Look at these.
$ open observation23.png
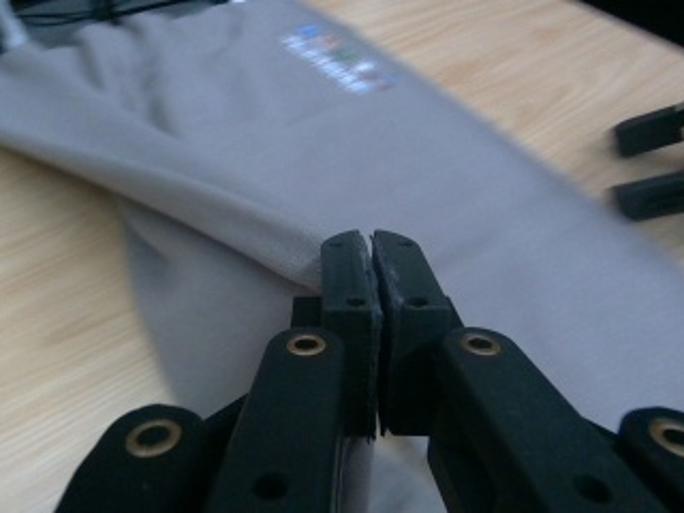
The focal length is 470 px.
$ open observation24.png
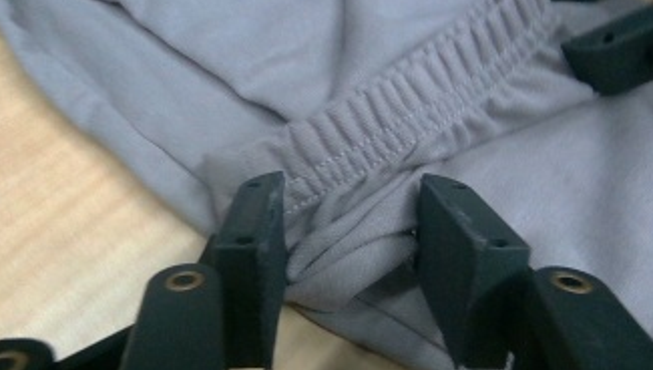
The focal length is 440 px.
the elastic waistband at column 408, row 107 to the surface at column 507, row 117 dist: 31 mm.
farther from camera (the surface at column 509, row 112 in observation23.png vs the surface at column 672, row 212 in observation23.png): The surface at column 509, row 112 in observation23.png.
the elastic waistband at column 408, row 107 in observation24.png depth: 113 mm.
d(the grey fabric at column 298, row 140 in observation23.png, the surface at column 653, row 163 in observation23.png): 239 mm.
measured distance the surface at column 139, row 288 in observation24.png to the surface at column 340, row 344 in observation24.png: 52 mm.
